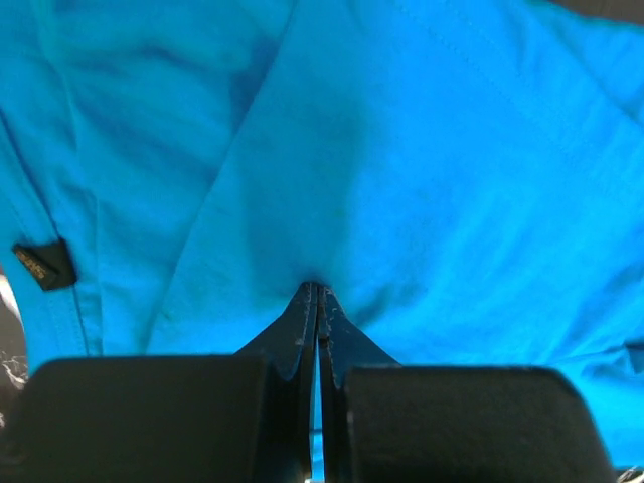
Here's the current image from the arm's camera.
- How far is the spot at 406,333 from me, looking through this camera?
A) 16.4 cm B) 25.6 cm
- A
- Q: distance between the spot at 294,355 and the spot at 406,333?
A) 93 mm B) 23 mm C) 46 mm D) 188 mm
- A
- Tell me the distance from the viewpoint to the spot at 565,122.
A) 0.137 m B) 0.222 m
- A
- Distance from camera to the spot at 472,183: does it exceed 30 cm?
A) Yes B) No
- B
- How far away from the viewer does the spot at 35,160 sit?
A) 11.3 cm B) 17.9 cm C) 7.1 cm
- A
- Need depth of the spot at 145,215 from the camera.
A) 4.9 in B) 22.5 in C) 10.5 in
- A
